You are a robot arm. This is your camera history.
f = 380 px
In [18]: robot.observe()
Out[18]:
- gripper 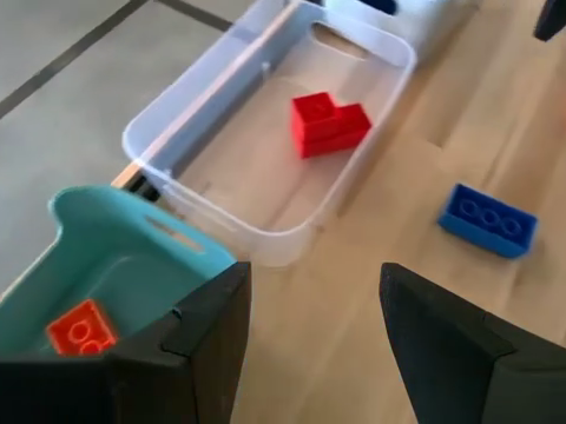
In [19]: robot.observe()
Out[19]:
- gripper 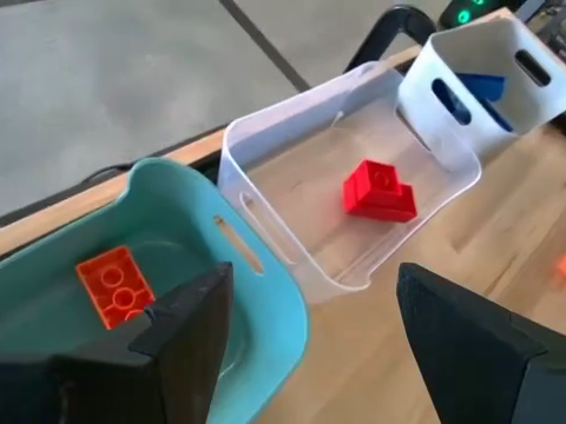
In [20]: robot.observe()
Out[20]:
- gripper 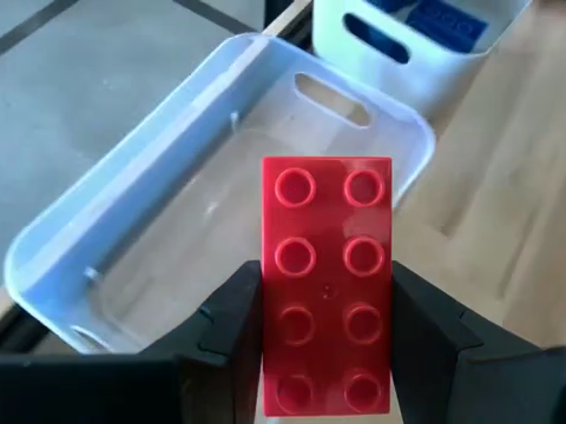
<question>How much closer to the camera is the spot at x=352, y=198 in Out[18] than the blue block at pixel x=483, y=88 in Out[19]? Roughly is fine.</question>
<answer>0.14 m.</answer>
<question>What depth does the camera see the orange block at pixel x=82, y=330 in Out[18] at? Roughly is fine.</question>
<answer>Approx. 0.25 m.</answer>
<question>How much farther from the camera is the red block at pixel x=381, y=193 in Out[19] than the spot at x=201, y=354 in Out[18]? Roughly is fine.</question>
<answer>0.25 m.</answer>
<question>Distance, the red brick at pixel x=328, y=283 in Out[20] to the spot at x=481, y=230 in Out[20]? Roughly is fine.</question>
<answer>Approx. 0.23 m.</answer>
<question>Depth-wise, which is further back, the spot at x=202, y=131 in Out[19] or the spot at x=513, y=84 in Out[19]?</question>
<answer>The spot at x=202, y=131 in Out[19].</answer>
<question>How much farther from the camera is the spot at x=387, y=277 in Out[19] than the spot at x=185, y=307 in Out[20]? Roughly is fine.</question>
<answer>0.10 m.</answer>
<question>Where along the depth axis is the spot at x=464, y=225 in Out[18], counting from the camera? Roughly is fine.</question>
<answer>Approx. 0.29 m.</answer>
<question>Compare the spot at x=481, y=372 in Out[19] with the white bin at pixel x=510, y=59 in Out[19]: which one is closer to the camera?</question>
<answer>The spot at x=481, y=372 in Out[19].</answer>
